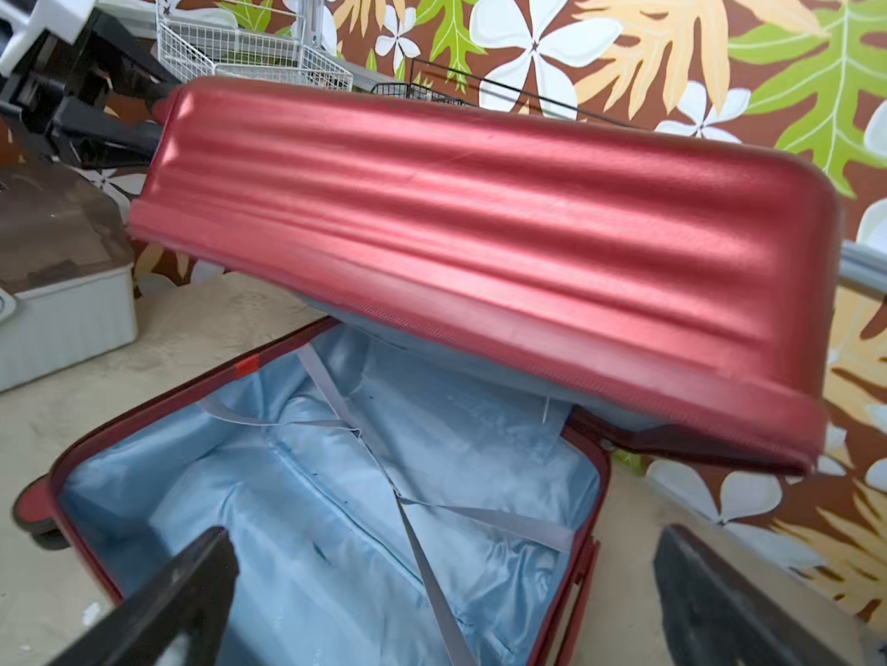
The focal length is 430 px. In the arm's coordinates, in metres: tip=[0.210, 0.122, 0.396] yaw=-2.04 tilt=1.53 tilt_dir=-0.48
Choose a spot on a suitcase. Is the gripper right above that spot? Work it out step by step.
Suitcase: at (574, 287)
Spot straight below the gripper: below the image
Gap right in the image: about 0.046 m
Gap up in the image: about 0.090 m
Image right, in the arm's axes = (cos(yaw), sin(yaw)) = (cos(-2.04), sin(-2.04)) = (-0.452, -0.892)
Image up, in the arm's axes = (-sin(yaw), cos(yaw)) = (0.892, -0.452)
Move = gap right * image right + gap up * image up = 0.046 * (-0.452, -0.892) + 0.090 * (0.892, -0.452) = (0.059, -0.082) m
Goal = tip + move = (0.210, 0.122) + (0.059, -0.082) = (0.269, 0.040) m
Length of the move = sqrt(0.059^2 + (-0.082)^2) = 0.101 m
Lined up (within 0.02 m)? 0.101 >= 0.02, so no
